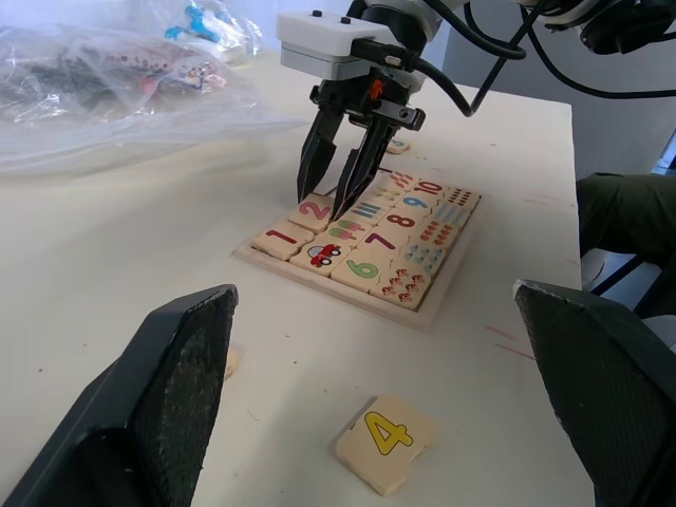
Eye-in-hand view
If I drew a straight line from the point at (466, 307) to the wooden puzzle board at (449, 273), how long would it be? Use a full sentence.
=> The straight-line distance between the point at (466, 307) and the wooden puzzle board at (449, 273) is 3.2 cm.
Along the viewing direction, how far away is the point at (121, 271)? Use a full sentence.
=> The z-distance from the camera to the point at (121, 271) is 24.4 cm.
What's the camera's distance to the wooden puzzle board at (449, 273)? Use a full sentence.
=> The distance from the camera to the wooden puzzle board at (449, 273) is 27.2 cm.
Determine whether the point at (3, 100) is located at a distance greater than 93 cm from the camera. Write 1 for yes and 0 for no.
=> 0
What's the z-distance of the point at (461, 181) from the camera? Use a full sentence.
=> The photo places the point at (461, 181) at a depth of 40.6 cm.
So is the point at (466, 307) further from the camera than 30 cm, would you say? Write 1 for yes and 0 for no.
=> 0
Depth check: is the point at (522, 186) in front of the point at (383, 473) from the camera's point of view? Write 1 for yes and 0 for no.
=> 0
